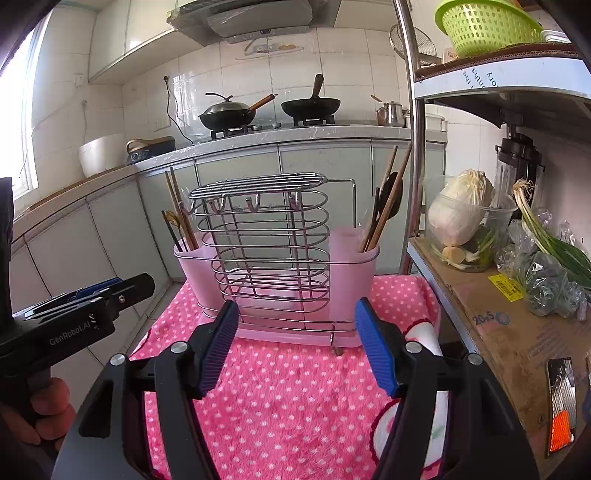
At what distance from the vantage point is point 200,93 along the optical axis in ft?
4.02

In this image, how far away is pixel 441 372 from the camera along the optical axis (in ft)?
0.20

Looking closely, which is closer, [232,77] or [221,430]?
[221,430]

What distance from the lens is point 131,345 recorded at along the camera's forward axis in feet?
2.73

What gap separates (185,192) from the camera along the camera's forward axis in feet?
3.25

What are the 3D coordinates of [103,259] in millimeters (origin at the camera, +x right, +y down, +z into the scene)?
(-840, 68, 726)

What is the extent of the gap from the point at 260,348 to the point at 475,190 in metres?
0.51

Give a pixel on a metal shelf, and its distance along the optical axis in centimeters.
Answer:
(417, 147), 44.0 centimeters

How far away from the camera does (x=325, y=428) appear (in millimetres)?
203

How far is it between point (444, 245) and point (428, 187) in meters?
0.13

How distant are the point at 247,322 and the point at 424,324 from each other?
0.28 metres

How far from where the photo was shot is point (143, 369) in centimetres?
6.4

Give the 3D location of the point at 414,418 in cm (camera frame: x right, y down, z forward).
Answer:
(3.3, 5.0, 4.4)

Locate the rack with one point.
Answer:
(269, 251)

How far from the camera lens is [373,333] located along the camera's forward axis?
0.307ft

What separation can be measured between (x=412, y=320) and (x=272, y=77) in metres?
1.52

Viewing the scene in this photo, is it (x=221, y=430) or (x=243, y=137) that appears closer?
(x=221, y=430)

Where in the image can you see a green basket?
[487,22]

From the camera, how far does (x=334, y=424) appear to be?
206 mm

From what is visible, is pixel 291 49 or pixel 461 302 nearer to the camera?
pixel 461 302
